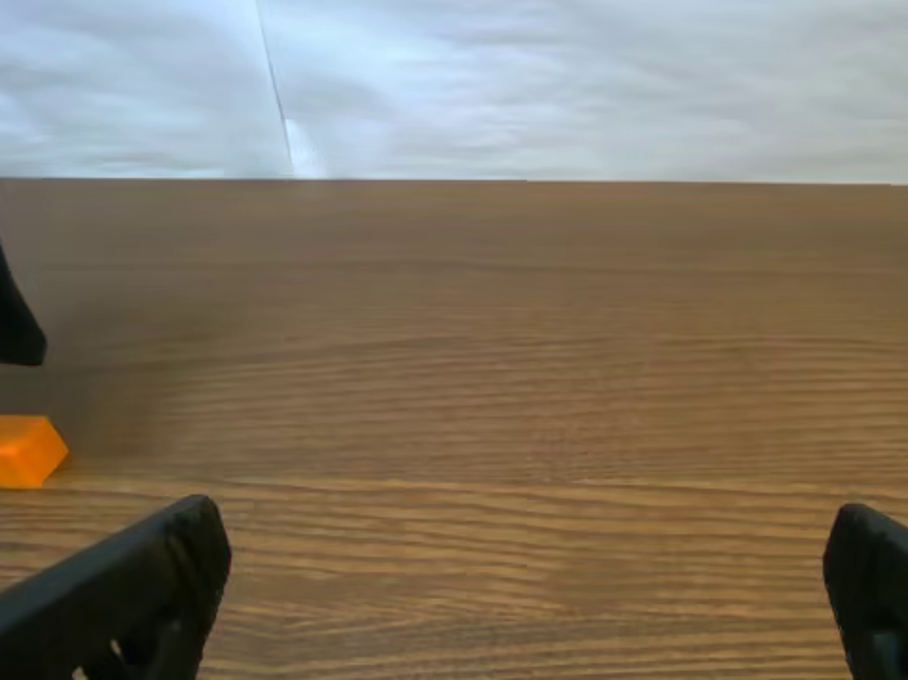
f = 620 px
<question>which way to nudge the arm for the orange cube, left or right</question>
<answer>Left.</answer>
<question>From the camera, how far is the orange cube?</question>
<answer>297 millimeters.</answer>
